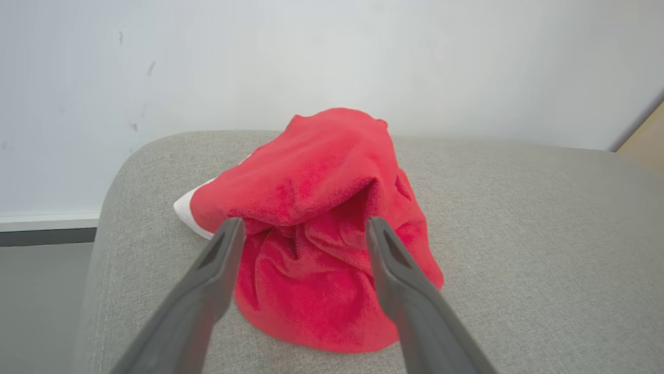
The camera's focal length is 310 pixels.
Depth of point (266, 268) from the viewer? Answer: Looks like 17.4 centimetres.
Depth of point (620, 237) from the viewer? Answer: Looks like 32.0 centimetres.
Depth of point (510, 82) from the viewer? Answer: Looks like 58.5 centimetres.
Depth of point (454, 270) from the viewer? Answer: Looks like 22.0 centimetres.
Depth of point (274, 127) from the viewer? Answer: Looks like 51.9 centimetres.
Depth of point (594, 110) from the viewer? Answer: Looks like 69.7 centimetres.
